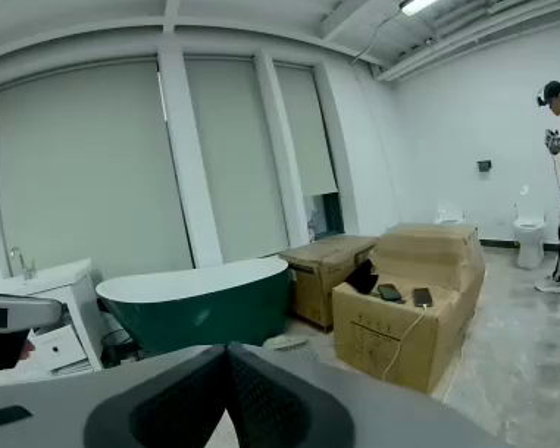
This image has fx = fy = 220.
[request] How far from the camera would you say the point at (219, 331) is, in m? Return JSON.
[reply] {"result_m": 1.124}
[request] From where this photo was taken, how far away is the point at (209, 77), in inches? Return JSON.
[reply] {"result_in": 72.9}
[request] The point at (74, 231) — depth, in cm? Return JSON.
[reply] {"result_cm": 123.2}
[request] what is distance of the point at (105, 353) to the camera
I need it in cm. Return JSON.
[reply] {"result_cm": 110.9}
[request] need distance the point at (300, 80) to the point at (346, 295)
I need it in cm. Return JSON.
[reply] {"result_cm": 249.2}
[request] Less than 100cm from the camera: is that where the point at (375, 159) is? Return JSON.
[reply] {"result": false}
